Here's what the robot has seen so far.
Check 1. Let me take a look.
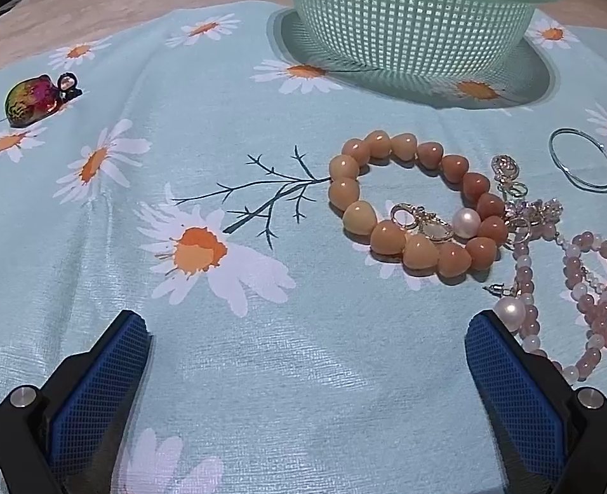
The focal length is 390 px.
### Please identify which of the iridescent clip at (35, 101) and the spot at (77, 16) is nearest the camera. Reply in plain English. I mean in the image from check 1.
The iridescent clip at (35, 101), I think.

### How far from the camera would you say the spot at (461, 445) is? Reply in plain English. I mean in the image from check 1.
The camera is 9.0cm from the spot at (461, 445).

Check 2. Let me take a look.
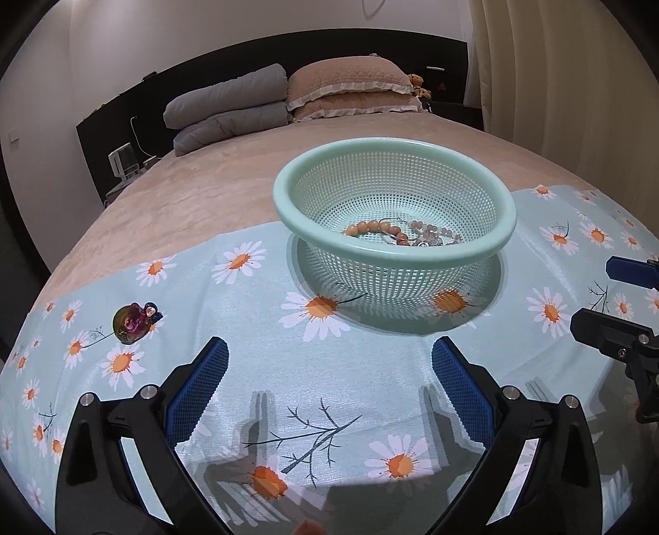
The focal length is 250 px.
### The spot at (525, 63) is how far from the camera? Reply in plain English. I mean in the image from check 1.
Approximately 23.6cm.

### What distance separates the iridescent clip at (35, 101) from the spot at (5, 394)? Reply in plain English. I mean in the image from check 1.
They're about 20.8cm apart.

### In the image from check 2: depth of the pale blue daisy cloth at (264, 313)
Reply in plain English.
About 19.4cm from the camera.

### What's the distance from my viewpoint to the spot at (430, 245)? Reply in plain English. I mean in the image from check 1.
12.9cm from the camera.

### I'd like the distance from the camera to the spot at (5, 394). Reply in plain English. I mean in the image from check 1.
About 9.3cm.

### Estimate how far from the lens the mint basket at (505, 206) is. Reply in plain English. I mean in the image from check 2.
Looks like 16.2cm.

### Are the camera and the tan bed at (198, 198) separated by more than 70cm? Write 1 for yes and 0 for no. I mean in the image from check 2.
0

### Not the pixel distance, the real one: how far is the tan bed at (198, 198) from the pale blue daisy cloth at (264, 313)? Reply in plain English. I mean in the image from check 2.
Roughly 34.7cm.

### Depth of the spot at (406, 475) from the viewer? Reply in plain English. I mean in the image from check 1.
That's 8.6cm.

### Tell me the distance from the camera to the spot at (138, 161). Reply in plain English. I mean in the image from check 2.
The camera is 119.9cm from the spot at (138, 161).

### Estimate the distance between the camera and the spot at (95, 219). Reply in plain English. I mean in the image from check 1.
14.4cm, roughly.

